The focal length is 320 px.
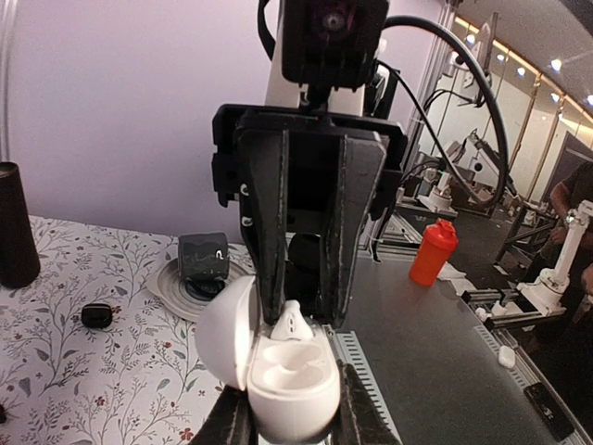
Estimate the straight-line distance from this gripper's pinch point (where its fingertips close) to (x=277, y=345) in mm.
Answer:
17

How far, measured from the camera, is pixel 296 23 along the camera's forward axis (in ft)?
0.313

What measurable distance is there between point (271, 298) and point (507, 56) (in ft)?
15.931

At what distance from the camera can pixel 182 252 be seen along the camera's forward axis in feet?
1.754

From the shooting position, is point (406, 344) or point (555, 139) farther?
point (555, 139)

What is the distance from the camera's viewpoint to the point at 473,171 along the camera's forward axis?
784 millimetres

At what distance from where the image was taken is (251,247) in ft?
0.511

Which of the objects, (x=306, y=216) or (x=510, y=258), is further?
(x=510, y=258)

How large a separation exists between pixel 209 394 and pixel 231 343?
0.379 meters

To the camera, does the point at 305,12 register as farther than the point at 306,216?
No

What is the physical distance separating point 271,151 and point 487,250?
3.901 metres

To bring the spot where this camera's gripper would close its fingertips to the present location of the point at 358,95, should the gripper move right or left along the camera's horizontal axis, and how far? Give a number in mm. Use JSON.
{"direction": "right", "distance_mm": 33}

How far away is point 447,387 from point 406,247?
1.786ft

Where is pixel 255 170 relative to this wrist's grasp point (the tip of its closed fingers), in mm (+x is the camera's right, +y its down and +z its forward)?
(-16, -71, 34)

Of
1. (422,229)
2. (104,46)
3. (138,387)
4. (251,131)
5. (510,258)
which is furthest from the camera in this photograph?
(510,258)

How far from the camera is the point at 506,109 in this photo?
11.765 feet

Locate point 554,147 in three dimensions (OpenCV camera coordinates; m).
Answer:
(3.975, -1.067, 3.602)

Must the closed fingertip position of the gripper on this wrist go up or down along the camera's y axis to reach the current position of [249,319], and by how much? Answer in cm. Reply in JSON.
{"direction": "up", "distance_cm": 2.1}

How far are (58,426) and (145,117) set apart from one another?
0.602m

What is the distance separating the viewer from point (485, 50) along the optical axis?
51.4 centimetres

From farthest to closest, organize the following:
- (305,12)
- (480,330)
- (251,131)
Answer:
(480,330) > (251,131) > (305,12)

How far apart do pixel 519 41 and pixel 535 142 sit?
5.237 feet

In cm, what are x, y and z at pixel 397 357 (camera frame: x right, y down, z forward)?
(19.1, 25.5, 52.0)

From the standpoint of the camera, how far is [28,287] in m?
0.422

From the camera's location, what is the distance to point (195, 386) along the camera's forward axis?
384mm

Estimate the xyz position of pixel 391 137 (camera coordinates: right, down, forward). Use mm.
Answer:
(51, -42, 157)

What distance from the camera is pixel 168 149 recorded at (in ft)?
2.171
